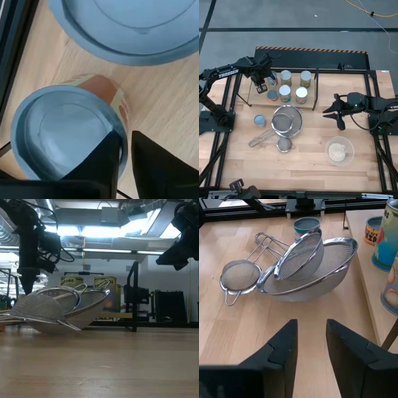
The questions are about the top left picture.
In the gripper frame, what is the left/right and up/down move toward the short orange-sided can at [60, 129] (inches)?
The offset is 1.4 inches left and 0.1 inches up.
